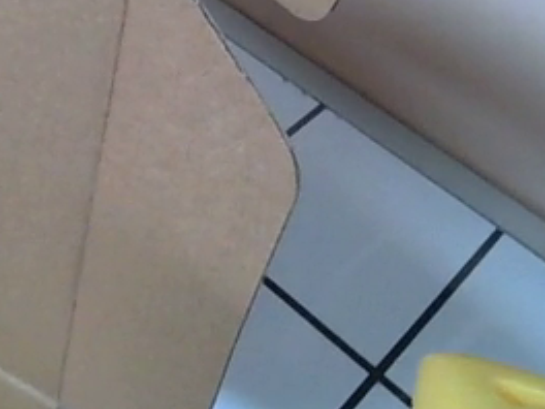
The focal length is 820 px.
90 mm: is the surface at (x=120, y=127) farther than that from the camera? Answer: Yes
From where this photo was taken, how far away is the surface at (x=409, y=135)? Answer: 407 mm
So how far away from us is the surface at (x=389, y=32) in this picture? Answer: 405 mm
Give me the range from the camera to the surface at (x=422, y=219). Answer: 376 mm
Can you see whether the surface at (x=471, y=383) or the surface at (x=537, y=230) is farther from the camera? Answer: The surface at (x=537, y=230)
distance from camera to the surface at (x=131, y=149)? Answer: 164 mm
